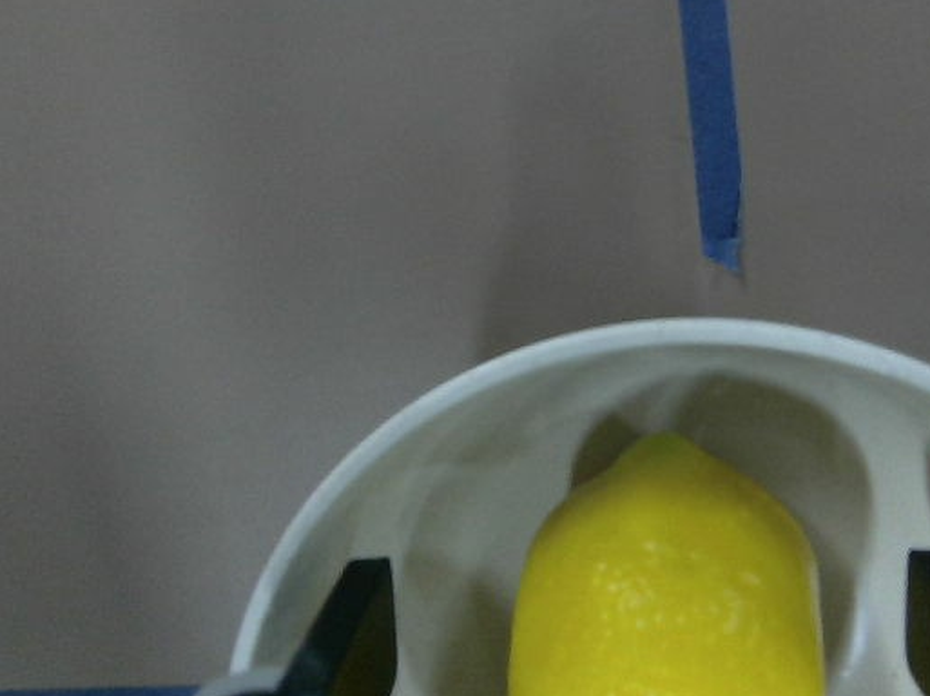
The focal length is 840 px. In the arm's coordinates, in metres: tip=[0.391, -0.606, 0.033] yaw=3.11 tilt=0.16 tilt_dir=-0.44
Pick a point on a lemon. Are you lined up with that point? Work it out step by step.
Lemon: at (669, 586)
Spot straight below the gripper: (644, 573)
Gap right in the image ≈ 0.007 m
Gap up in the image ≈ 0.007 m
Image right, in the arm's axes = (cos(yaw), sin(yaw)) = (cos(3.11), sin(3.11)) = (-1.000, 0.032)
Image up, in the arm's axes = (-sin(yaw), cos(yaw)) = (-0.032, -1.000)
Move = gap right * image right + gap up * image up = 0.007 * (-1.000, 0.032) + 0.007 * (-0.032, -1.000) = (-0.007, -0.007) m
Target = tip + move = (0.391, -0.606) + (-0.007, -0.007) = (0.384, -0.613) m
Distance to move = sqrt((-0.007)^2 + (-0.007)^2) = 0.010 m
Lined up (within 0.02 m)? 0.010 < 0.02, so yes
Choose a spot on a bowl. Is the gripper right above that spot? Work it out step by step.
Bowl: at (891, 455)
Spot straight below the gripper: (644, 573)
Gap right in the image ≈ 0.053 m
Gap up in the image ≈ 0.015 m
Image right, in the arm's axes = (cos(yaw), sin(yaw)) = (cos(3.11), sin(3.11)) = (-1.000, 0.032)
Image up, in the arm's axes = (-sin(yaw), cos(yaw)) = (-0.032, -1.000)
Move = gap right * image right + gap up * image up = 0.053 * (-1.000, 0.032) + 0.015 * (-0.032, -1.000) = (-0.053, -0.013) m
Target = tip + move = (0.391, -0.606) + (-0.053, -0.013) = (0.338, -0.619) m
Distance to move = sqrt((-0.053)^2 + (-0.013)^2) = 0.055 m
Lined up (within 0.02 m)? 0.055 >= 0.02, so no
